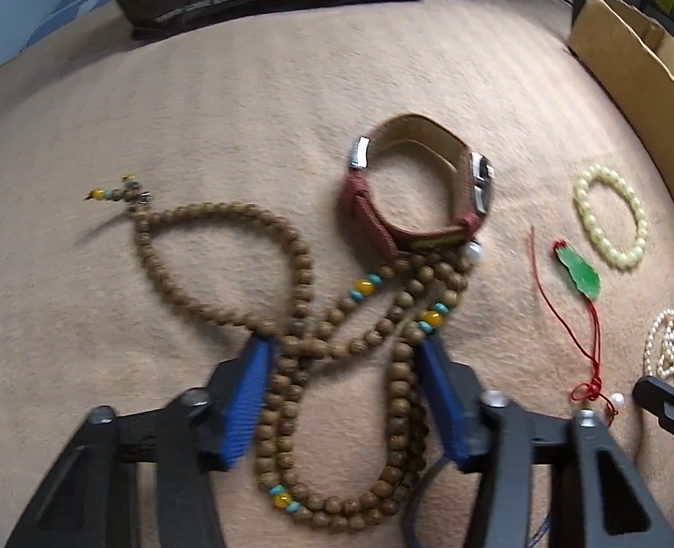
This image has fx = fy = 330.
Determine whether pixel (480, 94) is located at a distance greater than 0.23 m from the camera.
No.

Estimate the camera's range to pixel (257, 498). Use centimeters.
Roughly 10.0 cm.

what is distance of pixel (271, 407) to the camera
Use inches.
Roughly 4.3 in.

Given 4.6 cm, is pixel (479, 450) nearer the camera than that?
No.

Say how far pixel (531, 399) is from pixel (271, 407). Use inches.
Roughly 4.0 in.

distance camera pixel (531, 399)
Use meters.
Roughly 0.111 m.

